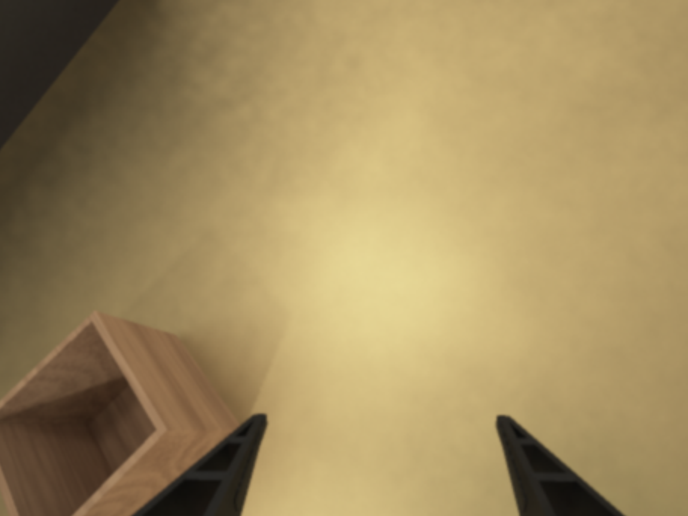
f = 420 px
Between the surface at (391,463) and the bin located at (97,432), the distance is 25cm.
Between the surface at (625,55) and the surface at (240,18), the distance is 43cm.
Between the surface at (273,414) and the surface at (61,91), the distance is 53cm.
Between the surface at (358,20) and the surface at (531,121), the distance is 24cm.
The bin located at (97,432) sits 37cm from the camera.
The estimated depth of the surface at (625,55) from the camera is 34cm.
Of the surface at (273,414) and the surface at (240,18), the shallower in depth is the surface at (273,414).
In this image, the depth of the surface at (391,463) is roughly 29cm.
